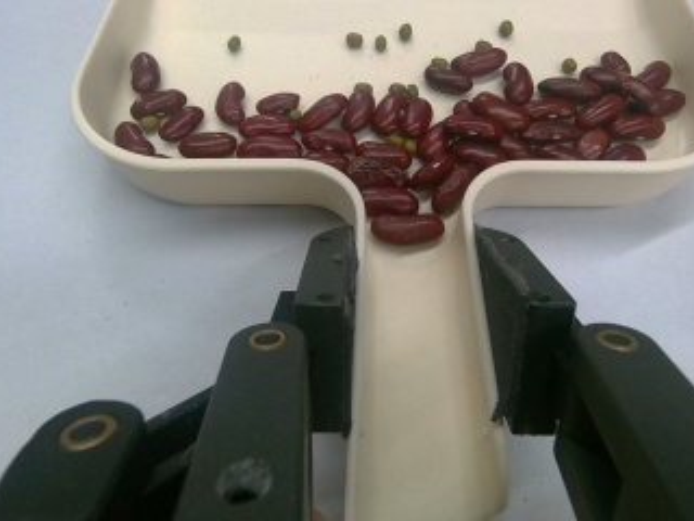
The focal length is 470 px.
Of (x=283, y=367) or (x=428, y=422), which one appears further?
(x=428, y=422)

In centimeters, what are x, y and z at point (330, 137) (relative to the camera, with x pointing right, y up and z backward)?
(-0.4, 3.1, -12.0)

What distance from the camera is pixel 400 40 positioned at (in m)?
0.152

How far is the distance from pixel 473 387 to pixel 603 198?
0.060 meters

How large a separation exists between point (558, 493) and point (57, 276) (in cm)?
12.5

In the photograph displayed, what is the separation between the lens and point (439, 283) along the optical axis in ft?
0.334

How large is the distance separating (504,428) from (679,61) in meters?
0.118

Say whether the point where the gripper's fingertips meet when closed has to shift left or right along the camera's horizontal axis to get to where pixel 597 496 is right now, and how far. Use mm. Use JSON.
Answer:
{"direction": "right", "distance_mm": 19}

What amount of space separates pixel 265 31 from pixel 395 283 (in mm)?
103

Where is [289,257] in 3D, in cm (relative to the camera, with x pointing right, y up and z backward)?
(-1.5, 0.1, -12.2)

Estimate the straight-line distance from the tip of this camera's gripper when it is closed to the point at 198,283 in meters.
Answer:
0.052

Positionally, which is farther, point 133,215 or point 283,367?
point 133,215

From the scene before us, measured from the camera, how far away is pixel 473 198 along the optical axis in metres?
0.094

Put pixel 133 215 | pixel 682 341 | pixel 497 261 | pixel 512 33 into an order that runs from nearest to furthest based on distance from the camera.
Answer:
pixel 497 261 < pixel 682 341 < pixel 133 215 < pixel 512 33

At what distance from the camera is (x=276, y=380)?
0.062m

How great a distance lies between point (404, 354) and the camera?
0.097 metres

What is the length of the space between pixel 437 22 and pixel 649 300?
0.109 metres

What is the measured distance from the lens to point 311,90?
13.9 cm

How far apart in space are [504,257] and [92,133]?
8.9 centimetres

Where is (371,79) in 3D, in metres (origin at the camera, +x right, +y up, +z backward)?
(0.008, 0.054, -0.141)

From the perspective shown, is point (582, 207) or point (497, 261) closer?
point (497, 261)

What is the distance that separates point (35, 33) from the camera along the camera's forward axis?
0.164m

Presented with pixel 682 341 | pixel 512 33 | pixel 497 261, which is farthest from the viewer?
pixel 512 33

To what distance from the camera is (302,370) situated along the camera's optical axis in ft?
0.211

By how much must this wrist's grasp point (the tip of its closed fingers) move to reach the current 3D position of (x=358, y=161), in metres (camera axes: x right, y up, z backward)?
(-0.011, 0.026, -0.003)

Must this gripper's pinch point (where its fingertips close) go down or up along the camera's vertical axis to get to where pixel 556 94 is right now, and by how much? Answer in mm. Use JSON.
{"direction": "up", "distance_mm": 49}

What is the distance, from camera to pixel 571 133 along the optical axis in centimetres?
11.9
